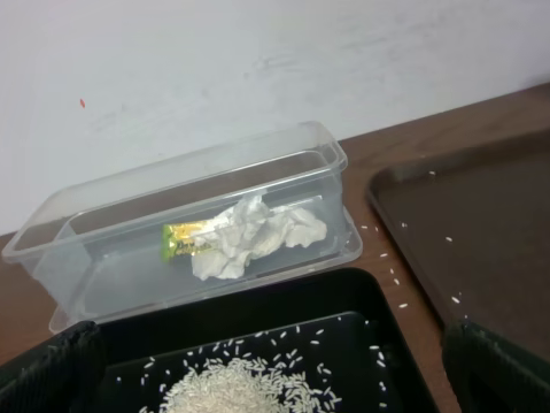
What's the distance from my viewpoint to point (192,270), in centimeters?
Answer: 38.1 centimeters
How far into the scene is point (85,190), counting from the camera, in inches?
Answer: 17.2 inches
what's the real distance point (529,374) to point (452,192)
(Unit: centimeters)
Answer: 38.8 centimeters
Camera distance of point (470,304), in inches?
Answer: 11.3 inches
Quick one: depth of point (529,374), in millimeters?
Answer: 66 millimeters
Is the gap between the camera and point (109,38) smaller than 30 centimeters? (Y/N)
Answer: N
